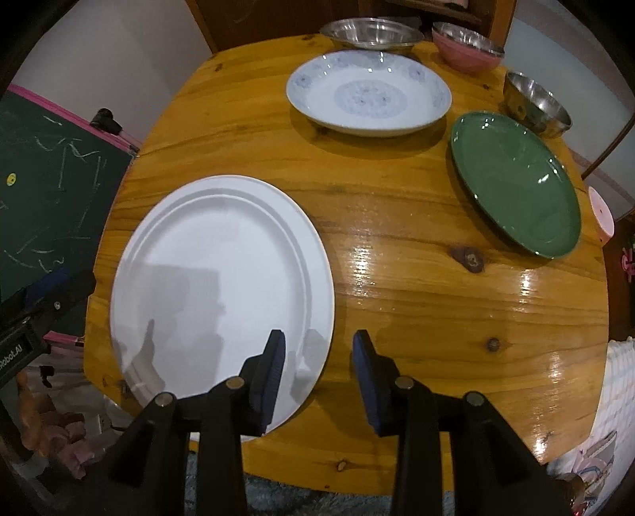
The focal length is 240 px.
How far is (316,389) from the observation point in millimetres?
161

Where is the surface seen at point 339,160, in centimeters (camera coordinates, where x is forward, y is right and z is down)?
(20.5, 2.0, -10.4)

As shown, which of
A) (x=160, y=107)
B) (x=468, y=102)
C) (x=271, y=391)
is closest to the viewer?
(x=271, y=391)

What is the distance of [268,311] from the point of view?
176 millimetres

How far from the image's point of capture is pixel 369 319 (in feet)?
0.554

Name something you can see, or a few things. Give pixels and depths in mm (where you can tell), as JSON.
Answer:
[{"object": "blue-patterned white dish", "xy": [368, 93], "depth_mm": 218}, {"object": "large white plate", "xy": [222, 278], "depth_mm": 188}, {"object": "wooden table", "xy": [417, 258], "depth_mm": 174}, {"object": "small steel bowl", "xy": [537, 105]}, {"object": "wide steel bowl", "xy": [371, 33]}, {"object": "green plate", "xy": [516, 183], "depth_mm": 171}]

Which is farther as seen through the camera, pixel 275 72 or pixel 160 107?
pixel 160 107

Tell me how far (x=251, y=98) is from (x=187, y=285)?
25.3cm

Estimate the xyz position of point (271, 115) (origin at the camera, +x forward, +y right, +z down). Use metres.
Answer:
(0.236, -0.054, -0.184)

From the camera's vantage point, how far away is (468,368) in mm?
149

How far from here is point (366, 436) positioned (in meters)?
0.147

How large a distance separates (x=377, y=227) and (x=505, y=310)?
0.129 meters

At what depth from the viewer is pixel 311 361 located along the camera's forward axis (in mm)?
150

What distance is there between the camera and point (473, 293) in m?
0.161

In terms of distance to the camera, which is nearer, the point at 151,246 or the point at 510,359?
the point at 510,359

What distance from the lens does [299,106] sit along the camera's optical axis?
0.643 feet

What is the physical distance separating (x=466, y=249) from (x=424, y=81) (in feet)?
0.693

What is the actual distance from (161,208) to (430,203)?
0.250m
